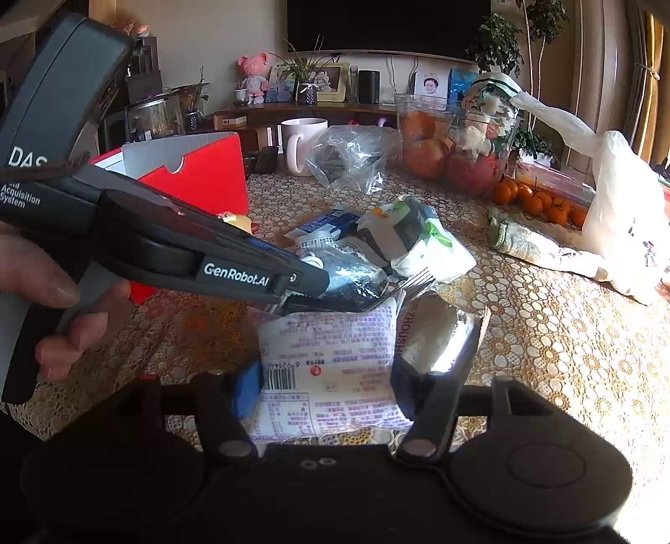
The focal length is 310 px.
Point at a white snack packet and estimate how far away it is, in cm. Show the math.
Pixel: (330, 359)
Edge pixels: (320, 312), (331, 434)
Size in the image = sqrt((331 - 320)^2 + (434 - 312)^2) = 122 px
True size ≈ 5.3 cm
Distance from the camera = focal length * true size / size in the image = 310 * 5.3 / 122 = 13.5 cm
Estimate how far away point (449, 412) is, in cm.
6.8
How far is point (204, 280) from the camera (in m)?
0.103
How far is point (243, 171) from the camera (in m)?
0.366
